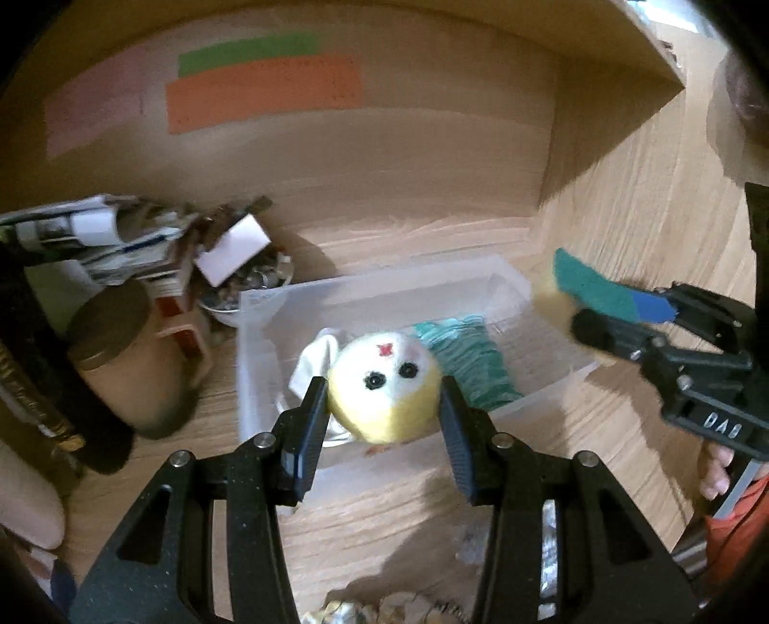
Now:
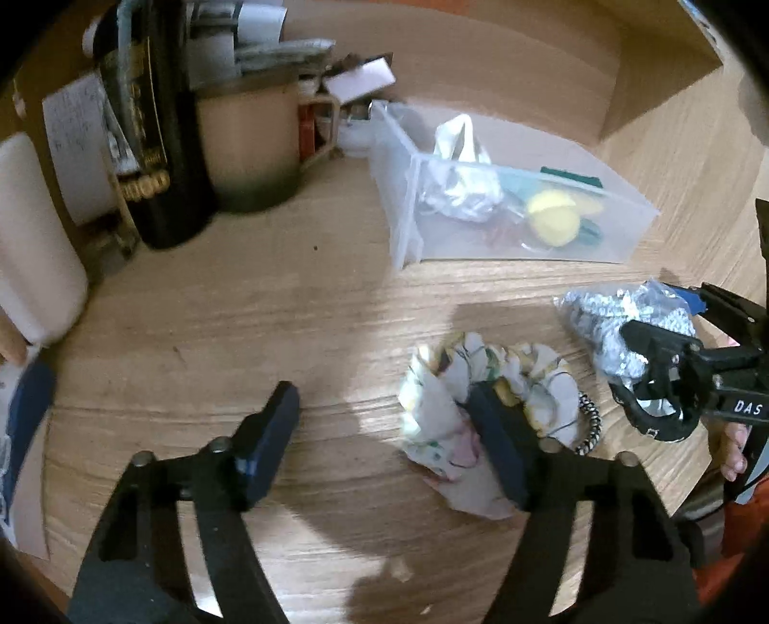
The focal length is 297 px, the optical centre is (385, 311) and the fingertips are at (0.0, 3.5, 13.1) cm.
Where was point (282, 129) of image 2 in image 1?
[155, 374]
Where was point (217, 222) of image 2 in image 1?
[139, 447]
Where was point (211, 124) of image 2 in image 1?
[98, 386]
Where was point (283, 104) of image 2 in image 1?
[145, 352]
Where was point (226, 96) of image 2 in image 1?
[95, 368]
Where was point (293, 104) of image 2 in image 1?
[154, 345]
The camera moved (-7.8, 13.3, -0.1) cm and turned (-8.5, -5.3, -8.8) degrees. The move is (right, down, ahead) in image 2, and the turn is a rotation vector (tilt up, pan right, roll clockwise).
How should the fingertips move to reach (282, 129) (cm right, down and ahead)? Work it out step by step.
Same point in image 1: (155, 374)
Lens distortion: too large to triangulate
Depth ≈ 18.2 cm
Right of the camera ≈ -7.7 cm
Down from the camera ≈ -13.6 cm
Offset = (right, down, depth) − fingertips = (-7.7, -13.6, 18.2) − (0.0, 3.5, 13.1) = (-7.7, -17.1, 5.1) cm
If I closed now, would that point be between the fingertips? no
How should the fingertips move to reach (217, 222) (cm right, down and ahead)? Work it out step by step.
Same point in image 1: (139, 447)
Lens distortion: too large to triangulate
Depth ≈ 21.1 cm
Right of the camera ≈ -14.0 cm
Down from the camera ≈ -7.4 cm
Offset = (right, down, depth) − fingertips = (-14.0, -7.4, 21.1) − (0.0, 3.5, 13.1) = (-14.0, -10.9, 8.0) cm
If I closed now, would that point be between the fingertips? no
